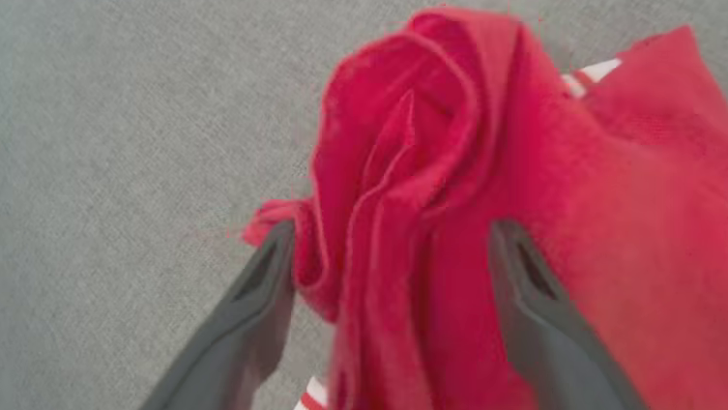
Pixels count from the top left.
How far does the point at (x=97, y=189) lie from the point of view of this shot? Roughly 8.1 in.
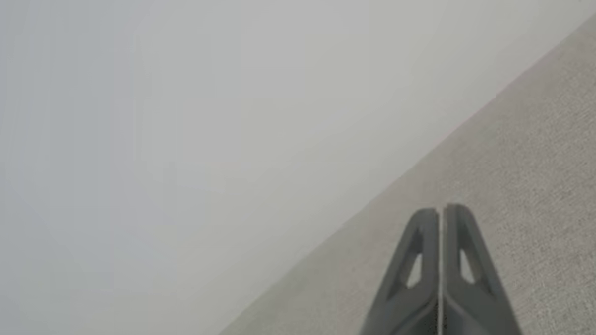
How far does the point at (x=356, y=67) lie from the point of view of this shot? Roughly 23.3 in.
